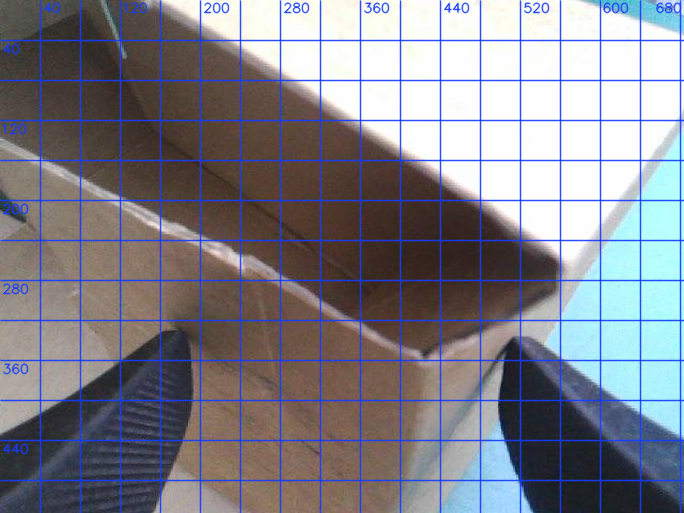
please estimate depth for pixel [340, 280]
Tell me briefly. Somewhere near 11 inches.
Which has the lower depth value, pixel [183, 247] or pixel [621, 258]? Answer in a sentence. The nearer one is pixel [183, 247].
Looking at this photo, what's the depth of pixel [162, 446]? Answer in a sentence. The depth is 4 inches.
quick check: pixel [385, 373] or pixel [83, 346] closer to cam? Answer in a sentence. It's pixel [385, 373].
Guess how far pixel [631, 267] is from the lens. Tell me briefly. Looks like 11 inches.
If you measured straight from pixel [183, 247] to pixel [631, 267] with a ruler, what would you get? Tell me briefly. About 11 inches.
